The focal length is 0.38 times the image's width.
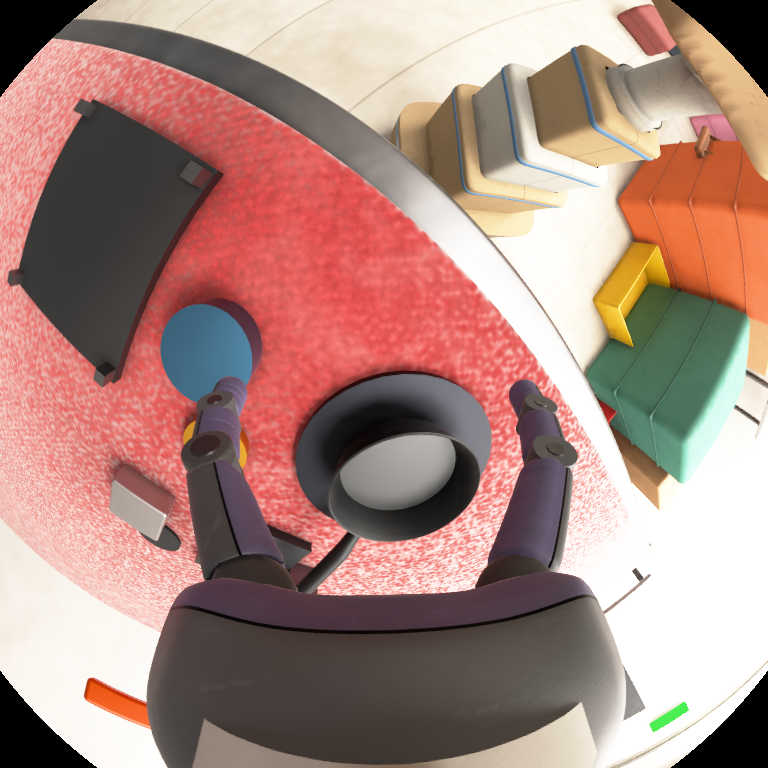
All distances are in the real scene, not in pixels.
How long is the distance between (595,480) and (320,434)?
20.61 inches

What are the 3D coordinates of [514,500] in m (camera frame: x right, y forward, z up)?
(0.037, 0.072, -0.033)

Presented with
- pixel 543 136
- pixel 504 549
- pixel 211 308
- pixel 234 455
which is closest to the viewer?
pixel 504 549

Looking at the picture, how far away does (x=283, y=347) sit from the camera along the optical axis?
0.823ft

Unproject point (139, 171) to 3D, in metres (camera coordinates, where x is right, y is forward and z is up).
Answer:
(-0.219, 0.140, 0.191)

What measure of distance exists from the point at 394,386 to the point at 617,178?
189.6 cm

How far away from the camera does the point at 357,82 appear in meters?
0.70

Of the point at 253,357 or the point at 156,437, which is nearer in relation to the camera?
the point at 253,357

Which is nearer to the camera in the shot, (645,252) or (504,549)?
(504,549)

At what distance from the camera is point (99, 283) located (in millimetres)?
172

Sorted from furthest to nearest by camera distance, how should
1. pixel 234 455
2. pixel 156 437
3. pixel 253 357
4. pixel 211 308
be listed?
pixel 156 437 > pixel 253 357 > pixel 211 308 > pixel 234 455

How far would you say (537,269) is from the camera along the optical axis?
114.3cm

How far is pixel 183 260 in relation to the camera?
0.656 ft

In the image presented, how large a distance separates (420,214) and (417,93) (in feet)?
3.79

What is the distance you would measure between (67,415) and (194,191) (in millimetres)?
356

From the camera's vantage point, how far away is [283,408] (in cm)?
27.6

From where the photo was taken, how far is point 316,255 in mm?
222

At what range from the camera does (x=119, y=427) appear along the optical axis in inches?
9.85

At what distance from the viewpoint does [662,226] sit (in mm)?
826

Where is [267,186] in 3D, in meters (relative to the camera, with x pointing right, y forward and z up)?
(-0.098, 0.189, 0.166)

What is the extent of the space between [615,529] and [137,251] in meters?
1.18

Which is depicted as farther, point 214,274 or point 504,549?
point 214,274

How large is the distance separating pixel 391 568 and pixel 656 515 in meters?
4.39
